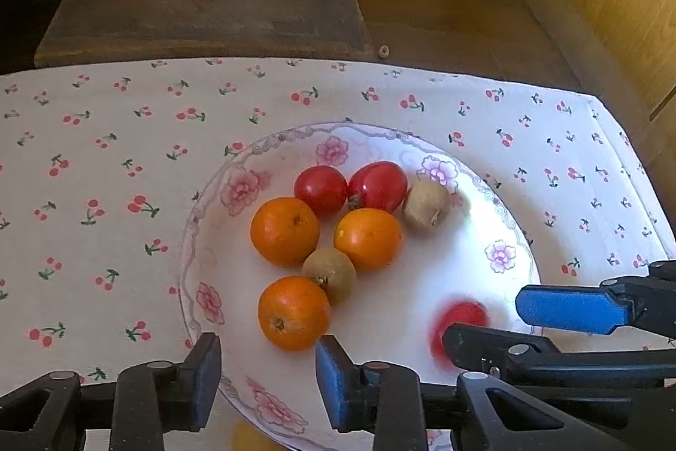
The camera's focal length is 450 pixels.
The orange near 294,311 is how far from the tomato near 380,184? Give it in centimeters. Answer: About 8.7 cm.
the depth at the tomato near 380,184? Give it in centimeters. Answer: About 23.2 cm.
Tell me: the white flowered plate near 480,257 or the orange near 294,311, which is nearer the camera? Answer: The orange.
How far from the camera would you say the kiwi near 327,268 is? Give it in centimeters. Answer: About 20.5 cm.
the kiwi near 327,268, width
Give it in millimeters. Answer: About 27 mm.
